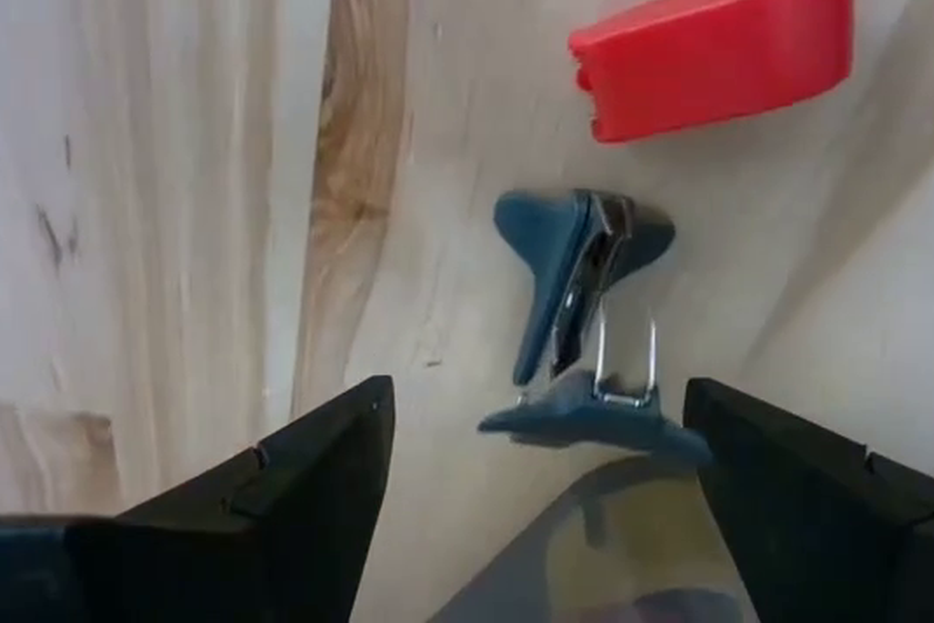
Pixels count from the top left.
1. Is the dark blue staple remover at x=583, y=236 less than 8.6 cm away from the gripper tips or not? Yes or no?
Yes
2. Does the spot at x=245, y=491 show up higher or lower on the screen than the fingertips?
Lower
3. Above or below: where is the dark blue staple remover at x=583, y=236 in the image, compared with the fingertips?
Above
